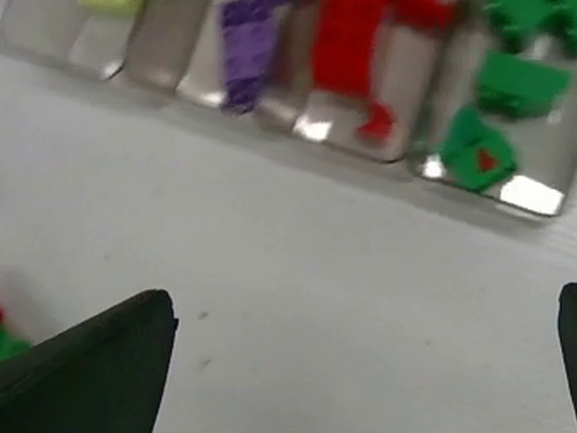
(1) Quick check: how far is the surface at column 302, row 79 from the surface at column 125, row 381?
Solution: 28.6cm
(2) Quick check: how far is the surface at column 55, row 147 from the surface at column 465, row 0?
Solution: 26.4cm
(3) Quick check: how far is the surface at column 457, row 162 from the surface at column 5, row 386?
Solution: 26.7cm
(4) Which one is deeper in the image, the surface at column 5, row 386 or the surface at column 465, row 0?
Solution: the surface at column 465, row 0
